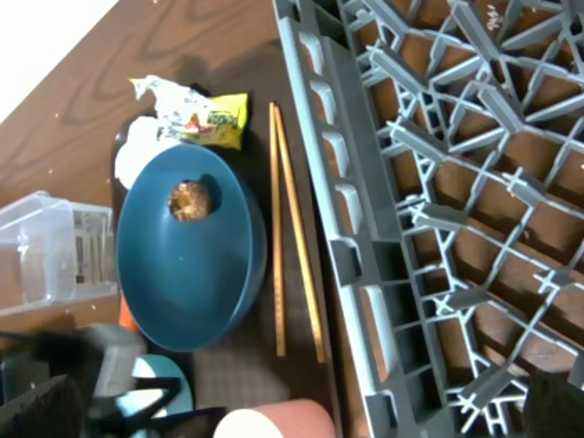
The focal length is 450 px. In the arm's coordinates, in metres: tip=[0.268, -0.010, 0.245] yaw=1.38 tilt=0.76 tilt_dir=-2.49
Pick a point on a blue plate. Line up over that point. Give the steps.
Blue plate: at (192, 264)
Spot straight below the gripper: (520, 316)
Offset right in the image ≈ -0.330 m
Offset up in the image ≈ 0.033 m
Image right, in the arm's axes = (cos(yaw), sin(yaw)) = (cos(1.38), sin(1.38)) = (0.190, 0.982)
Image up, in the arm's axes = (-sin(yaw), cos(yaw)) = (-0.982, 0.190)
Move = offset right * image right + offset up * image up = -0.330 * (0.190, 0.982) + 0.033 * (-0.982, 0.190) = (-0.095, -0.318) m
New position = tip + move = (0.268, -0.010) + (-0.095, -0.318) = (0.173, -0.328) m
Distance to move = sqrt((-0.095)^2 + (-0.318)^2) = 0.332 m
Lined up before moving (within 0.02 m)? 0.332 >= 0.02, so no
